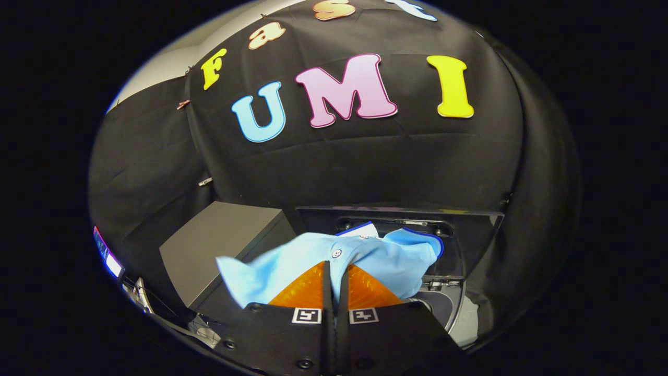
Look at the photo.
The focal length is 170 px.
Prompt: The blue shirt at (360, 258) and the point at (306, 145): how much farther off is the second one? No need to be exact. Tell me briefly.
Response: Looks like 0.62 m.

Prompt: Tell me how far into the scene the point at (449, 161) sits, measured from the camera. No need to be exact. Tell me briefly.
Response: Close to 0.61 m.

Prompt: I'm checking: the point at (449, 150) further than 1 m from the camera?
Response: No

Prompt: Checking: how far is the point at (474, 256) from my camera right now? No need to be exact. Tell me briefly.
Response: 0.22 m, roughly.

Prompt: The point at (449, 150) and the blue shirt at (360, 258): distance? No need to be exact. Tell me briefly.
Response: Looks like 0.69 m.

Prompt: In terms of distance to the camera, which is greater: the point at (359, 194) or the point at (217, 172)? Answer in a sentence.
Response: The more distant is the point at (217, 172).

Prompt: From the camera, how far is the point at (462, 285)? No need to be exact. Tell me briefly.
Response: Roughly 0.25 m.

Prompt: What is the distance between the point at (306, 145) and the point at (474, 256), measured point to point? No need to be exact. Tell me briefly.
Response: Roughly 0.78 m in a straight line.

